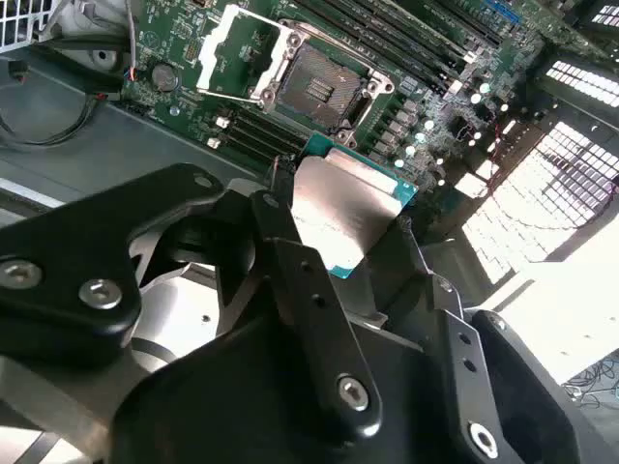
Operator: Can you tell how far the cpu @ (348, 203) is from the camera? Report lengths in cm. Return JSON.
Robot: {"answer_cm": 15.5}
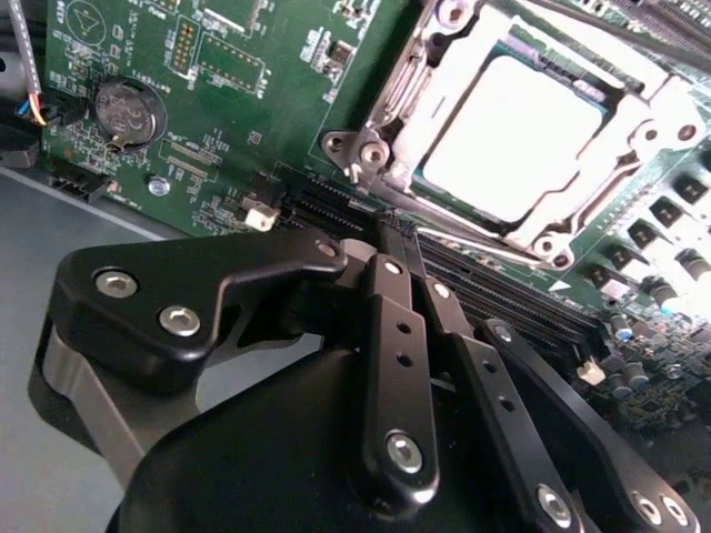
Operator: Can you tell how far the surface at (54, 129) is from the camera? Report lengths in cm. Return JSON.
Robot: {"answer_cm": 15.7}
